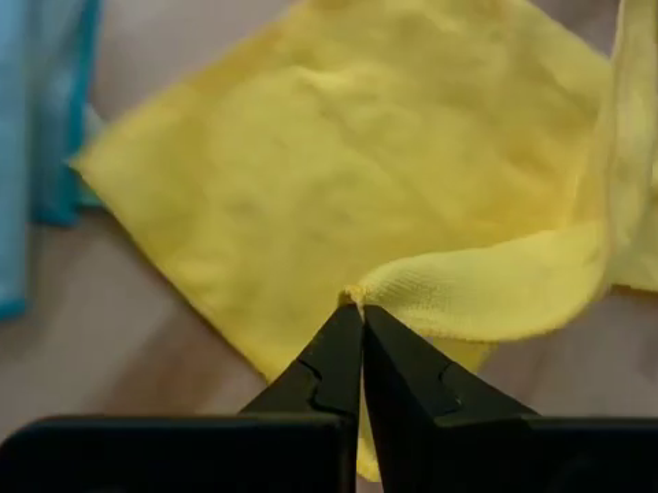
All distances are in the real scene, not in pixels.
### how far apart point x=244, y=297 and point x=331, y=69
approx. 6.2 inches

### For this image, is the camera closer to point x=331, y=69 or not, when compared with point x=199, y=301? Yes or no?
no

### Checking: how far is point x=320, y=288 from my camera right now?
approx. 9.5 inches

### Between point x=199, y=301 and point x=655, y=207, how far is it?
approx. 13.4 inches

